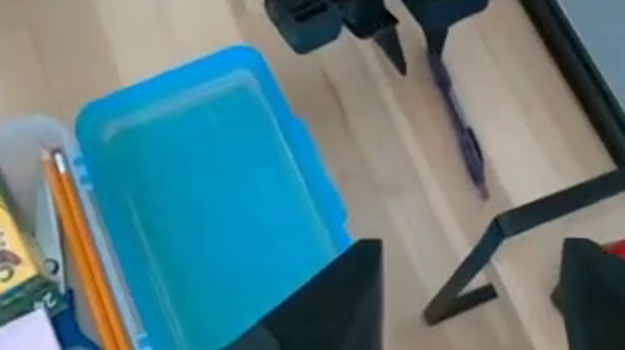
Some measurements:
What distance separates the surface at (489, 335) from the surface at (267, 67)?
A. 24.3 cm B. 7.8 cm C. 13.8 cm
A
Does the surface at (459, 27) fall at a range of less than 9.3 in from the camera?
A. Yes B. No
B
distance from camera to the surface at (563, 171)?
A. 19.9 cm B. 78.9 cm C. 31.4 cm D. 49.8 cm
D
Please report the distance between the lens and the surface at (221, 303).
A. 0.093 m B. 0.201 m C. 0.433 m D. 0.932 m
C
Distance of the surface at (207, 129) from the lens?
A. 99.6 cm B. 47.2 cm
B
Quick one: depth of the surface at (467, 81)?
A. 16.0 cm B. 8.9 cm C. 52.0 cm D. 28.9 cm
C
